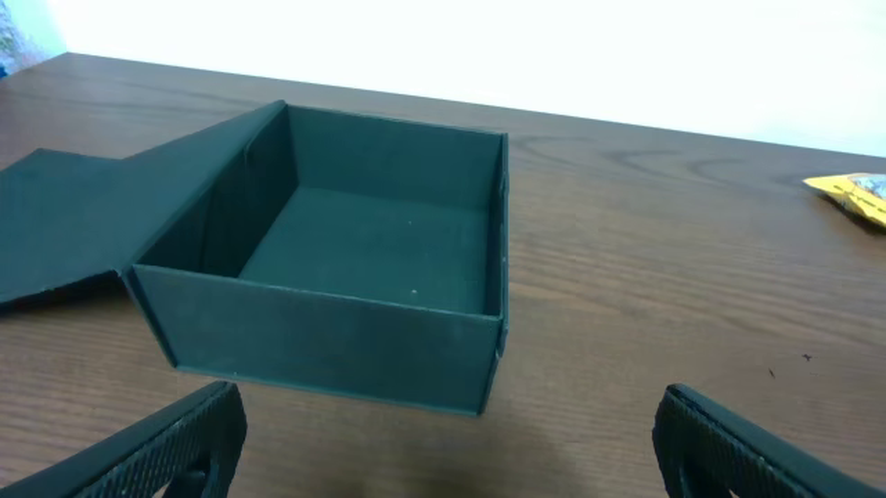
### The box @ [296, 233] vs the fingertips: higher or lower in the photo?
Higher.

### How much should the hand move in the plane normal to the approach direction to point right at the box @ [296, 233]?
Left: 11.9cm and down: 7.4cm.

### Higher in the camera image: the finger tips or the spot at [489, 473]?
The finger tips.

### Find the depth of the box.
35.7cm.

